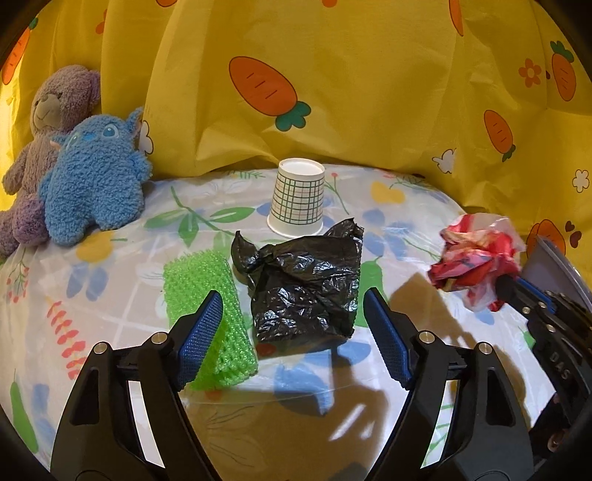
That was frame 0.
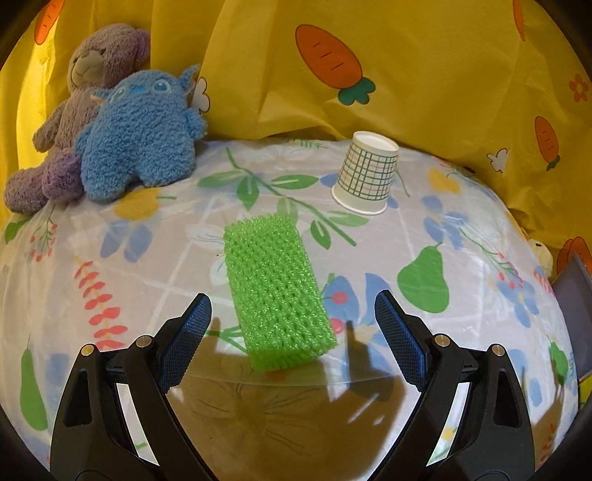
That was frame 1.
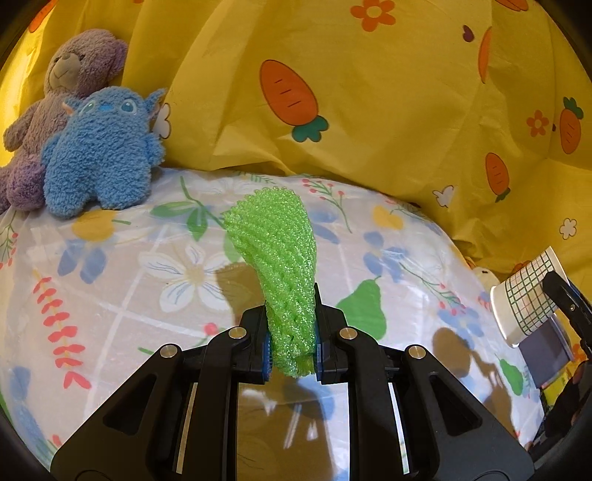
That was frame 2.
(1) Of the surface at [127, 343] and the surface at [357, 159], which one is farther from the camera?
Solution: The surface at [357, 159]
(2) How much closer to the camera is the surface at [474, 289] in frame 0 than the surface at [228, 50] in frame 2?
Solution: 8.4 centimetres
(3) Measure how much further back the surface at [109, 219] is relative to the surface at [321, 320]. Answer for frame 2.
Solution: 11.5 centimetres
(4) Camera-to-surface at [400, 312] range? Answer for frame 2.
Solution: 22.4 centimetres
